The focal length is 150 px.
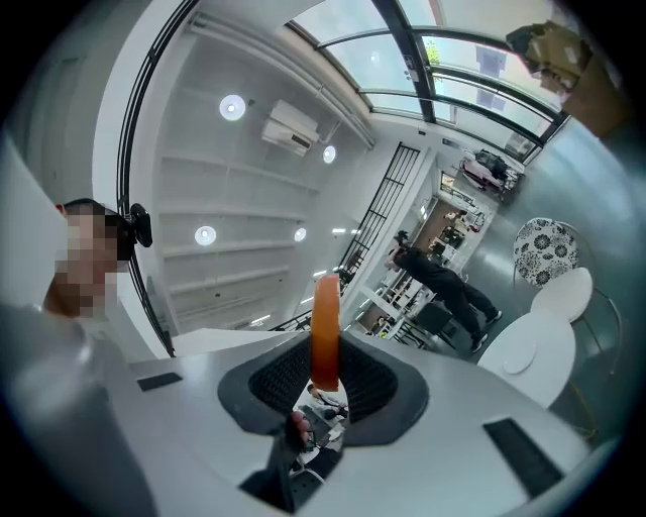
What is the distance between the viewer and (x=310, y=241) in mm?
7573

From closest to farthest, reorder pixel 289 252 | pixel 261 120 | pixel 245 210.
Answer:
1. pixel 261 120
2. pixel 245 210
3. pixel 289 252

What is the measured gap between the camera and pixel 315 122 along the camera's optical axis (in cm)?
339.3

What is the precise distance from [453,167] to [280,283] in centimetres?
813.5

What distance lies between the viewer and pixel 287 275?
7661mm

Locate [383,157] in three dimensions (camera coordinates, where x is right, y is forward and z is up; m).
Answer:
(2.113, 4.646, 3.554)

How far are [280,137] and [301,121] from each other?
761 mm

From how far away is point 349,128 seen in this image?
4435 mm

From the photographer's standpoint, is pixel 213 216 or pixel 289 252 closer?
pixel 213 216

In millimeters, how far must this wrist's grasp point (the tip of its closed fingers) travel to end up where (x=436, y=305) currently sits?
2184

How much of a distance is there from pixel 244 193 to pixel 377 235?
4.516 metres

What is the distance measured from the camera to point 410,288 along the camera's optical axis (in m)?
4.524

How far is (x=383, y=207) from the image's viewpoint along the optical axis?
4.941 m

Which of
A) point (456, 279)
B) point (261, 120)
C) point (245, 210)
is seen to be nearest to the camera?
point (456, 279)

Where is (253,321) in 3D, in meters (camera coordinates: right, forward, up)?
(-3.820, 7.542, -3.551)

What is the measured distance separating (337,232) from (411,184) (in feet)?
15.505

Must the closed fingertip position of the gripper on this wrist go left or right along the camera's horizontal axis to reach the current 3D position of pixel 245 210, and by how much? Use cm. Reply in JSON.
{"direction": "left", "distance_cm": 250.8}

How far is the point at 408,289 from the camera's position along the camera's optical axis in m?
4.598

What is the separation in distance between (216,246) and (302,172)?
3958 mm

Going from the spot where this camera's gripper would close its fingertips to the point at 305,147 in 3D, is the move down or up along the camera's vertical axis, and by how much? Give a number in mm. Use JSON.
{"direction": "up", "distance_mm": 2804}

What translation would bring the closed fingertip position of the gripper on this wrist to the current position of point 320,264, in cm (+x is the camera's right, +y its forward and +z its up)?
(-17.3, 847.7, -35.7)

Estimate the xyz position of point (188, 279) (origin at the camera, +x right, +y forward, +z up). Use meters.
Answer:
(-4.627, 4.164, -0.766)

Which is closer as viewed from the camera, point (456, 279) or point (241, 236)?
point (456, 279)

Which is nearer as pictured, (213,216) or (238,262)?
(213,216)

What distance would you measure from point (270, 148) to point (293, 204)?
222.2 centimetres

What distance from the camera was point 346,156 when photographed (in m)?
5.329

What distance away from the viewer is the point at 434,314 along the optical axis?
1.648 meters
